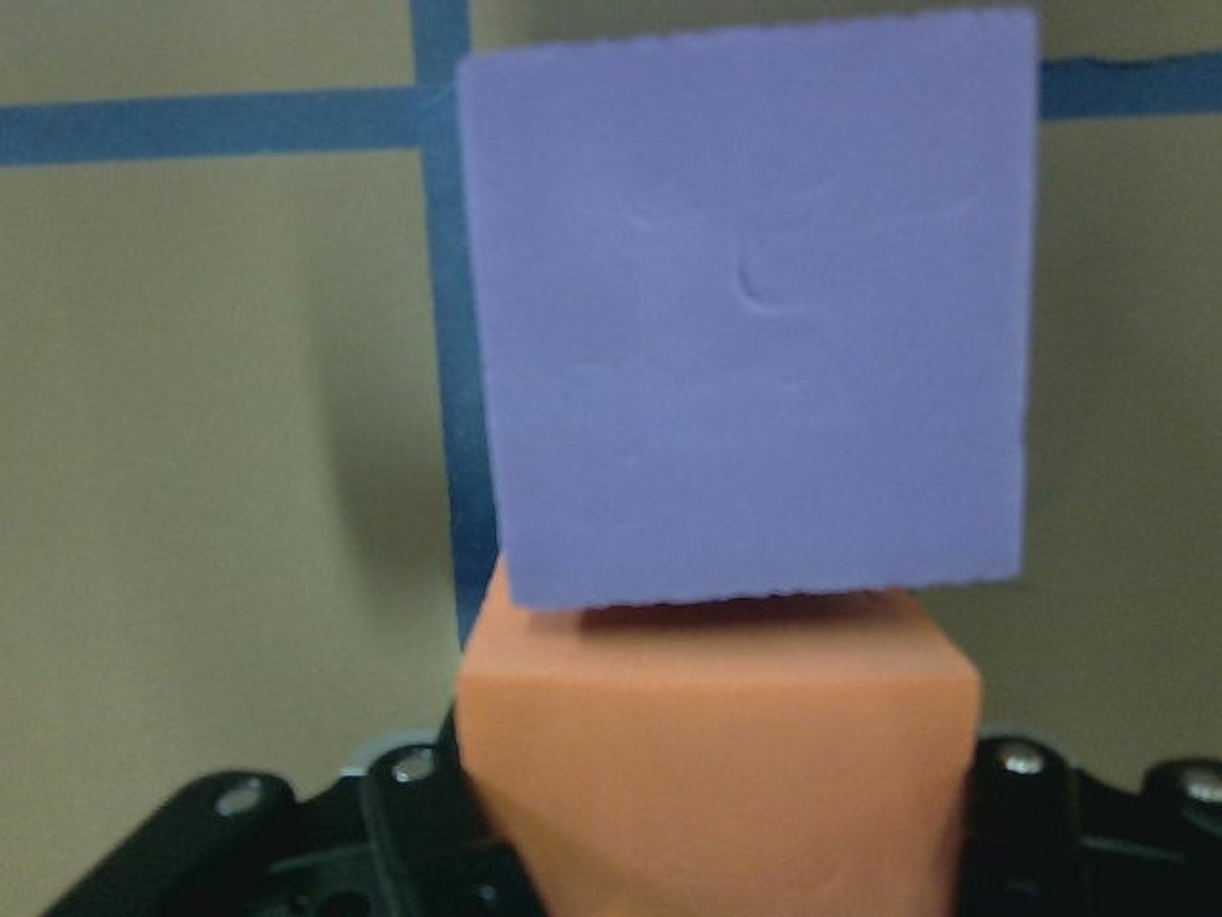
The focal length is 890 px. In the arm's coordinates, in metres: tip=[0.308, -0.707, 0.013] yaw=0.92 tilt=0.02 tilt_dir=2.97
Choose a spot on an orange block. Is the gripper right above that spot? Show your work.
Orange block: at (745, 755)
Where the gripper would land: (691, 672)
Error right in the picture ~ 0.004 m
Error up in the picture ~ 0.016 m (as if seen from straight overhead; perspective puts the point's pixel below the landing spot)
Picture right, in the arm's axes = (cos(yaw), sin(yaw)) = (cos(0.92), sin(0.92)) = (0.606, 0.796)
Picture up, in the arm's axes = (-sin(yaw), cos(yaw)) = (-0.796, 0.606)
Move = error right * picture right + error up * picture up = 0.004 * (0.606, 0.796) + 0.016 * (-0.796, 0.606) = (-0.010, 0.013) m
Goal = tip + move = (0.308, -0.707) + (-0.010, 0.013) = (0.298, -0.694) m
Length of the move = sqrt((-0.010)**2 + 0.013**2) = 0.016 m
Lined up (within 0.02 m)? 0.016 < 0.02, so yes
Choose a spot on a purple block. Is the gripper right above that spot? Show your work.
Purple block: at (753, 237)
Where the gripper would land: (691, 672)
Error right in the picture ~ 0.004 m
Error up in the picture ~ 0.072 m
Picture right, in the arm's axes = (cos(yaw), sin(yaw)) = (cos(0.92), sin(0.92)) = (0.606, 0.796)
Picture up, in the arm's axes = (-sin(yaw), cos(yaw)) = (-0.796, 0.606)
Move = error right * picture right + error up * picture up = 0.004 * (0.606, 0.796) + 0.072 * (-0.796, 0.606) = (-0.055, 0.047) m
Goal = tip + move = (0.308, -0.707) + (-0.055, 0.047) = (0.253, -0.660) m
Length of the move = sqrt((-0.055)**2 + 0.047**2) = 0.072 m
Lined up (within 0.02 m)? 0.072 >= 0.02, so no
